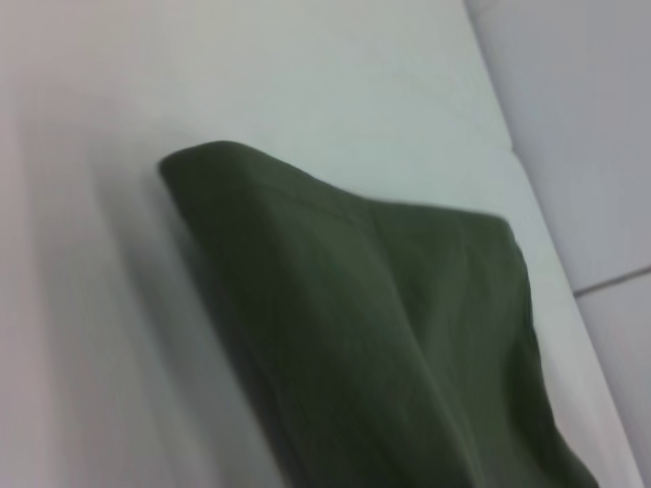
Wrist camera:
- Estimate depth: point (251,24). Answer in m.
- Point (251,24) sits about 0.338 m away.
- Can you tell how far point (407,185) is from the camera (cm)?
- Close to 43.0 cm.
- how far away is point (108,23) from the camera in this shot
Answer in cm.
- The camera is 24.5 cm from point (108,23).
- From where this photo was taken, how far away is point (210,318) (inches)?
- It's roughly 8.9 in from the lens.
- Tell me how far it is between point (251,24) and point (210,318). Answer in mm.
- It comes to 184 mm.
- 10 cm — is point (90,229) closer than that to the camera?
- no
